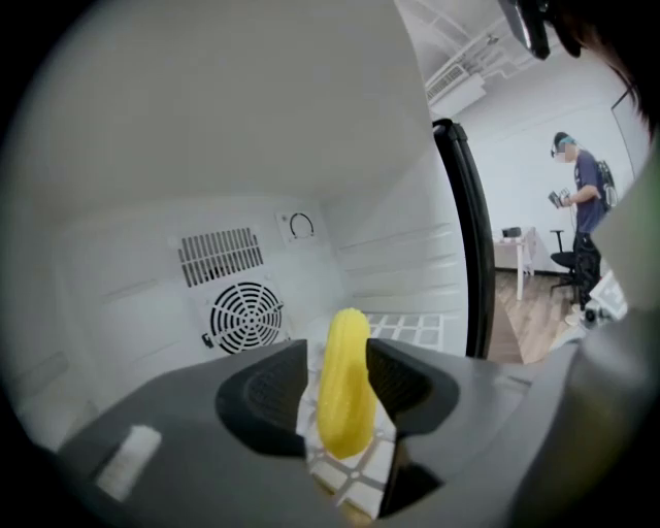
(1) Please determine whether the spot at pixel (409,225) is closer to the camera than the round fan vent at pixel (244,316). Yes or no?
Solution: No.
